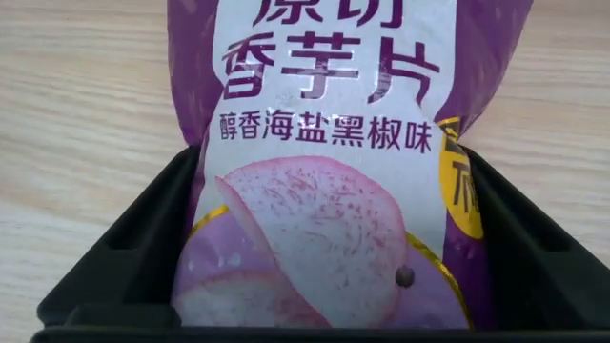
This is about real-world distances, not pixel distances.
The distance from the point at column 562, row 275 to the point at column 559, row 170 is 3.7 inches.
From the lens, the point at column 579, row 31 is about 6.4 inches away.
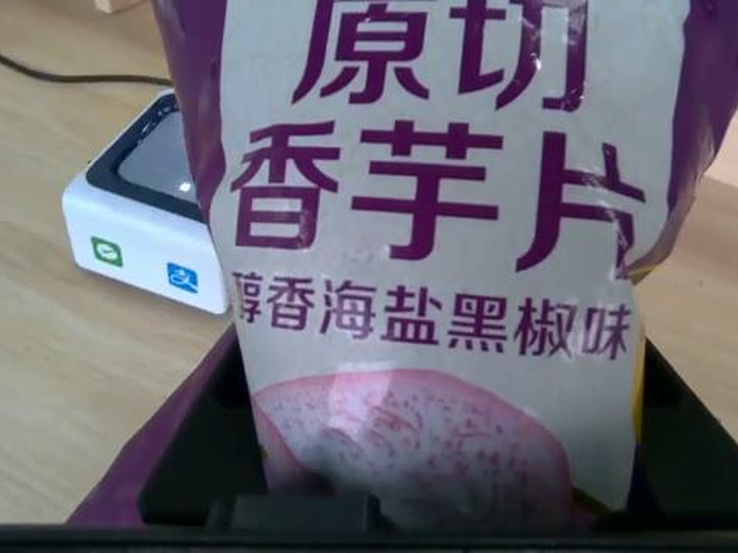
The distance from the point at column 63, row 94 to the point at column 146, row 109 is 6.6 inches.
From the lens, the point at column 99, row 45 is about 18.7 inches away.
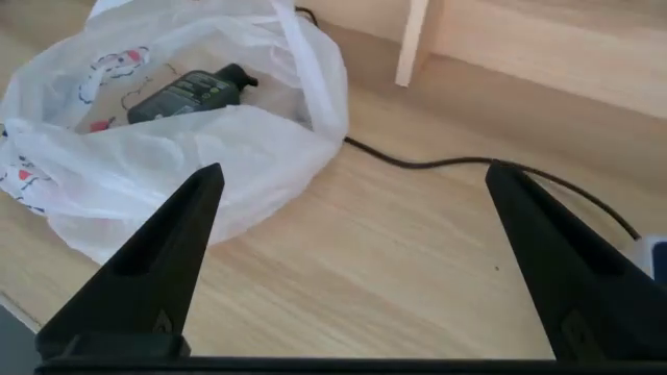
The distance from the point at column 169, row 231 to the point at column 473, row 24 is 18.1 inches.
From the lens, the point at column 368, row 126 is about 14.7 inches away.
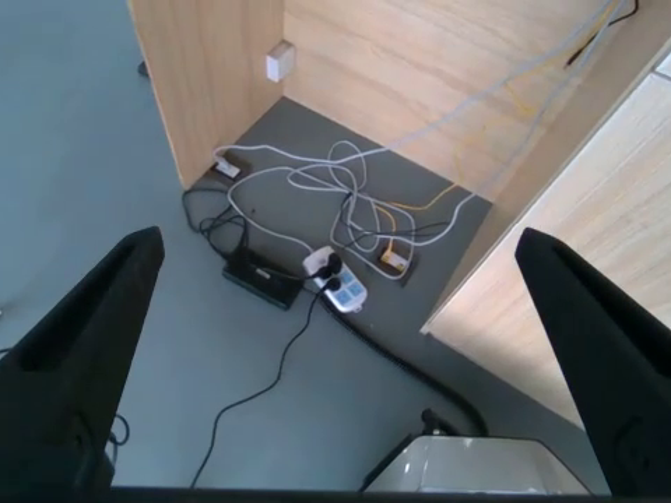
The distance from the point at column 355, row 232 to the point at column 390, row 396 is 15.4 inches.
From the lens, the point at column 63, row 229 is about 42.2 inches away.
